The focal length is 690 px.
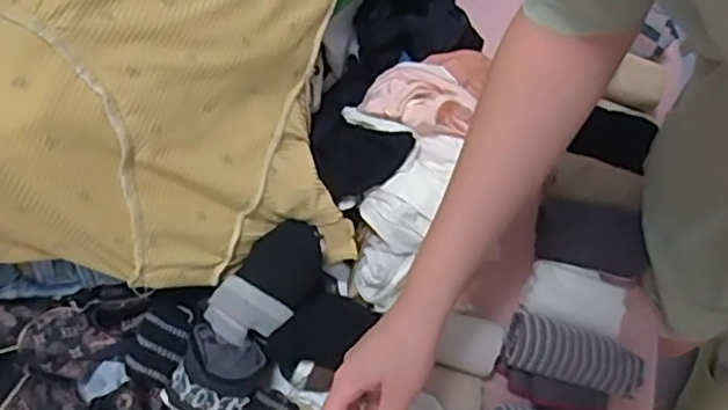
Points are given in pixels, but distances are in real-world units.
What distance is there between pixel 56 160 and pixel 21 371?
253mm

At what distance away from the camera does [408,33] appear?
2.141 ft

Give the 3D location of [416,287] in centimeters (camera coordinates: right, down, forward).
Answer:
(3.5, 5.6, 46.2)

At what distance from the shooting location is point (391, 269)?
0.63 metres

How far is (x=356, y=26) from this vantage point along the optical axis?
68.3cm

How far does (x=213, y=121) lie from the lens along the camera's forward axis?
1.794 feet

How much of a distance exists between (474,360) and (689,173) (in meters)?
0.25

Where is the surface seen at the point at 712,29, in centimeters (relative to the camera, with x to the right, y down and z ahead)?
(17.7, -8.9, 35.0)

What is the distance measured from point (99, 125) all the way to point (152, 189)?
68mm

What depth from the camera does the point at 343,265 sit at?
0.66m

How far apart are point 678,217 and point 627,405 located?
193mm

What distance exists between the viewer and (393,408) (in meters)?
0.47

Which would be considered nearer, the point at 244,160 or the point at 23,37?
the point at 23,37

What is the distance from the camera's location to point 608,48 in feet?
1.40

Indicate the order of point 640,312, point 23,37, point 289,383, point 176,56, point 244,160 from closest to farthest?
point 23,37 < point 176,56 < point 244,160 < point 289,383 < point 640,312

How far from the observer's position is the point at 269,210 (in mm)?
599

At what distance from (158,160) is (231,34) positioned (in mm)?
113

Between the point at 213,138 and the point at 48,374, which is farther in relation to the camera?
the point at 48,374

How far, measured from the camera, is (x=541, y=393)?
65.1cm

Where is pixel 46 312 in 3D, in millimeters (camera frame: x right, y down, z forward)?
(-293, 99, 636)

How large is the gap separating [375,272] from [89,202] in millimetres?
254

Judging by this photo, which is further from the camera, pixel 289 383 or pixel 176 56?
pixel 289 383

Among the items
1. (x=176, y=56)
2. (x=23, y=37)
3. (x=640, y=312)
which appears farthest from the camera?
(x=640, y=312)
